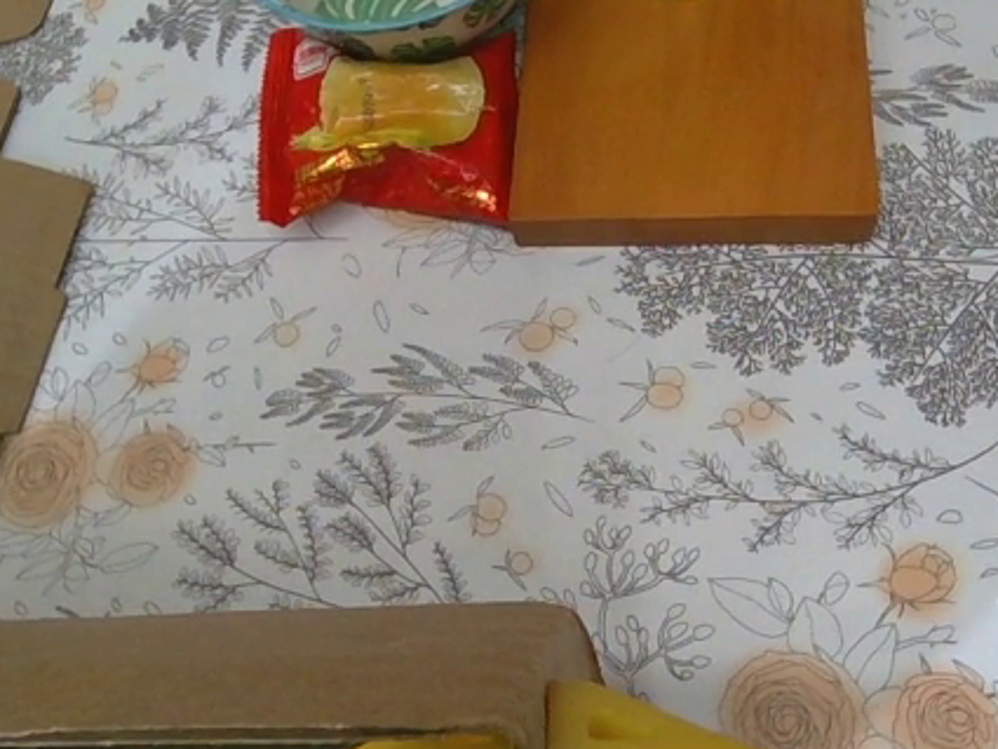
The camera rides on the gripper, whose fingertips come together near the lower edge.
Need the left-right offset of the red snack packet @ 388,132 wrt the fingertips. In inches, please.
left by 1.9 inches

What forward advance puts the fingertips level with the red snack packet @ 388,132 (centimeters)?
about 25.8 centimeters

